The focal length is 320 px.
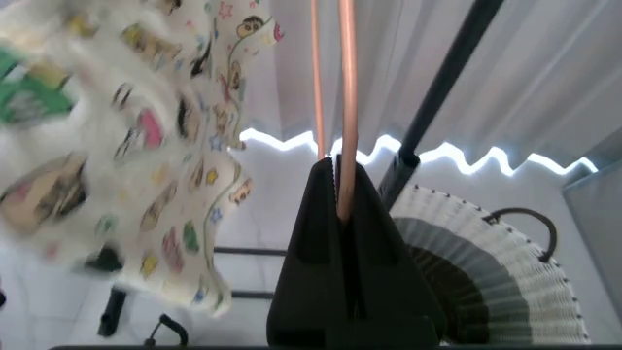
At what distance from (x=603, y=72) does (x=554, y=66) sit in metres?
0.147

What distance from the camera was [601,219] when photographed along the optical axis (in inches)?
45.38

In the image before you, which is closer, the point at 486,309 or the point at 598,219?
the point at 486,309

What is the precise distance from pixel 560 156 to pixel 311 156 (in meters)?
1.044

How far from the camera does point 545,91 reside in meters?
1.035

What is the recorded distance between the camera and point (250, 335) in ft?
3.184

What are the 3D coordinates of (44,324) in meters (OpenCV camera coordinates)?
(-0.809, 0.462, 0.951)

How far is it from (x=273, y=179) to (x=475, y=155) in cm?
84.6

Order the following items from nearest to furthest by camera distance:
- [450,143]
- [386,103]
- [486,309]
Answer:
[486,309], [386,103], [450,143]

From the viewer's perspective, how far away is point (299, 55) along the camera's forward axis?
3.127ft

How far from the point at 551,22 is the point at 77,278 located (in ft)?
5.272

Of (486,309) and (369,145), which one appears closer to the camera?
(486,309)

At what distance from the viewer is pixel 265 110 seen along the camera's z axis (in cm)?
117.5

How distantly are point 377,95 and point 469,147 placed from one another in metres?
0.529

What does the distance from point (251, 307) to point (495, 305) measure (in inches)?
28.22

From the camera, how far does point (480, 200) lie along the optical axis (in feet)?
4.083

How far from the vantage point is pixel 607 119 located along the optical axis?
110.3cm

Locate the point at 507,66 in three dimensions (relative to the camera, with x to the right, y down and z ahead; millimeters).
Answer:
(621, -334, 971)

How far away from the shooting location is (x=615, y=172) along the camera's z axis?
3.713 ft

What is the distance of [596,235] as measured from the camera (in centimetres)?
115.7

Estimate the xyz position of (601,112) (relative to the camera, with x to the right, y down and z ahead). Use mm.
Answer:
(1020, -213, 1081)

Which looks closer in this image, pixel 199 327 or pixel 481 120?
pixel 199 327

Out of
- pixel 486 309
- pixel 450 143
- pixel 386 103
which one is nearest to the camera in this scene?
pixel 486 309
